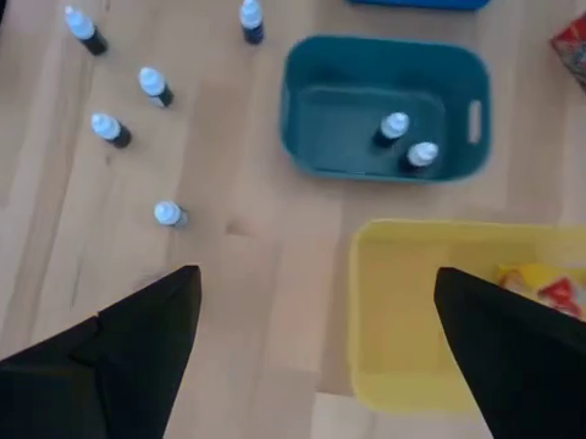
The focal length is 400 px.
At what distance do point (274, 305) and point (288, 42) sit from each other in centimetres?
23.4

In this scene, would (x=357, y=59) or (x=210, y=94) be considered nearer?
(x=357, y=59)

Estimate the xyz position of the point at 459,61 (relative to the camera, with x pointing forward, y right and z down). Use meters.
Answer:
(0.308, 0.129, -0.122)

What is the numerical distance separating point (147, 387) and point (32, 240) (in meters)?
0.318

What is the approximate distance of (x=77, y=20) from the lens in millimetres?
310

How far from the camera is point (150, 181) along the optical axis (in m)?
0.338

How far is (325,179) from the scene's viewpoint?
1.127 ft

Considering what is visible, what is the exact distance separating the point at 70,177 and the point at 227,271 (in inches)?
6.25

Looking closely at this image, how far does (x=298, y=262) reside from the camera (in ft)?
1.094

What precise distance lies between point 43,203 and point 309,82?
0.251 m

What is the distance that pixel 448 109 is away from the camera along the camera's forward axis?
1.131 feet

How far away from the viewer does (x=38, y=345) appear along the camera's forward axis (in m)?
0.063

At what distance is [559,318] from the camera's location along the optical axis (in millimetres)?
75

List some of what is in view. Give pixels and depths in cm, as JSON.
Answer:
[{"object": "teal tray", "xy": [311, 73], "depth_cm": 33.4}, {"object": "yellow tray", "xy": [409, 311], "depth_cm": 33.2}]

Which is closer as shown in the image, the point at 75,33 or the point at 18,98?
the point at 75,33

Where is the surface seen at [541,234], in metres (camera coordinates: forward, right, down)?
(0.342, 0.213, 0.013)

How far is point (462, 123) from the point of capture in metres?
0.326

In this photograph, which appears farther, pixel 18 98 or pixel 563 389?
pixel 18 98
